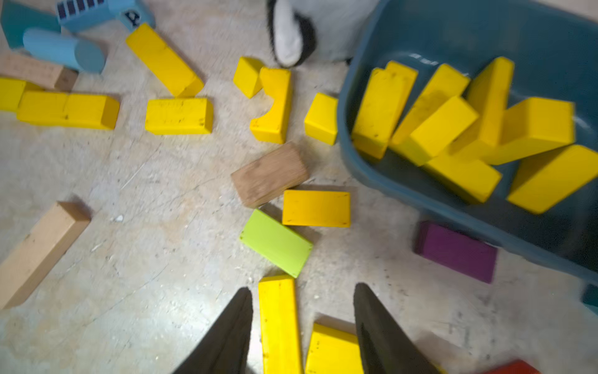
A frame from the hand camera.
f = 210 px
The spot at <492, 152> has a depth from the camera of 174 mm.
The spot at <135, 314> has a depth from the camera of 187 mm.
The spot at <253, 38> has a depth from the camera of 235 mm.
The spot at <289, 36> has a depth from the camera of 162 mm.
The spot at <447, 113> has a depth from the camera of 166 mm.
The spot at <114, 166> has a depth from the camera of 213 mm.
The photo places the spot at <139, 309> at a depth of 188 mm.
